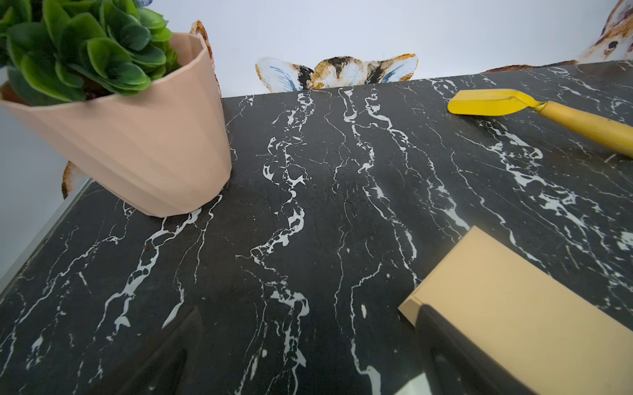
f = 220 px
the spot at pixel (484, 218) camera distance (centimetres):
20
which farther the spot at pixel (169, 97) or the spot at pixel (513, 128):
spot at pixel (513, 128)
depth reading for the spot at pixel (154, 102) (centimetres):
15
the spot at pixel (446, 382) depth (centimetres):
8
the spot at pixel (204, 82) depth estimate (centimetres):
18
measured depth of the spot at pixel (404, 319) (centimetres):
15
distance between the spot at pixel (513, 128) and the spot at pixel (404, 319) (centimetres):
29
